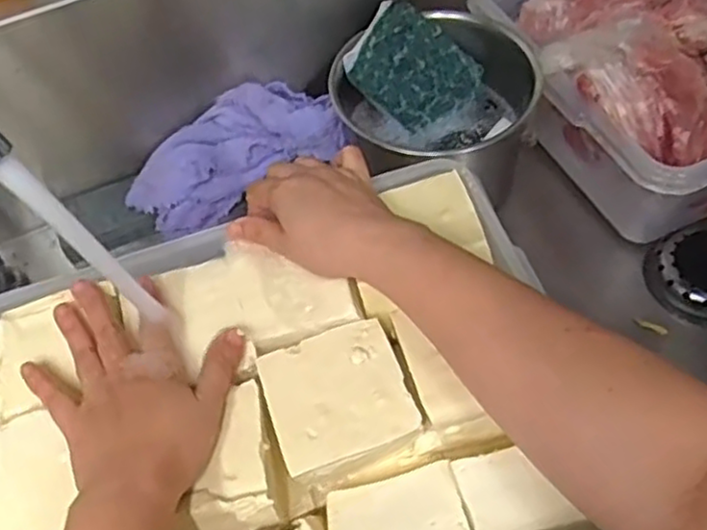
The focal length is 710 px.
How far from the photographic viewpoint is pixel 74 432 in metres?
0.404

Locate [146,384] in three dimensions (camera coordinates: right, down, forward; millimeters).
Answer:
(-118, 67, 405)

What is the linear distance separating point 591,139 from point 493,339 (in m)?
0.236

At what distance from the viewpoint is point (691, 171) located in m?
0.484

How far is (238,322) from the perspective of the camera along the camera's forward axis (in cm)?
44.8

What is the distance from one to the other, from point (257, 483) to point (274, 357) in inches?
3.04

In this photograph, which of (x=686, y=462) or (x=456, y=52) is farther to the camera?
(x=456, y=52)

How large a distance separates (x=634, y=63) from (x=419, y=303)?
24.9 centimetres

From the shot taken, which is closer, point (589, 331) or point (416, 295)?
point (589, 331)

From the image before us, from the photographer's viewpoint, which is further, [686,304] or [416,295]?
[686,304]

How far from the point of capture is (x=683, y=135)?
19.43 inches

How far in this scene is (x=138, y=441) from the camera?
1.214ft

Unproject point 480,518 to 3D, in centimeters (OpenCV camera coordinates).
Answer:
(6.7, 13.4, 39.0)

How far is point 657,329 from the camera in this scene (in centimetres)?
52.2

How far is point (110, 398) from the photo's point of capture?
399 mm

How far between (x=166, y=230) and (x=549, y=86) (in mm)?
327

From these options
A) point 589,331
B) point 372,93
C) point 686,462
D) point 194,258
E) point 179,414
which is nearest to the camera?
point 686,462

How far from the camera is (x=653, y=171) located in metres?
0.480

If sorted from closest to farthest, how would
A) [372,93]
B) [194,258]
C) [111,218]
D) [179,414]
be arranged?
[179,414] → [194,258] → [372,93] → [111,218]

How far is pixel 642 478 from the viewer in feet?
1.050

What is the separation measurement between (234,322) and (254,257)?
0.156ft

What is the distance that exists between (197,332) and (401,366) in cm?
13.0

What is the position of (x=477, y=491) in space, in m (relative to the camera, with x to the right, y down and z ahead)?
(0.066, 0.120, 0.393)
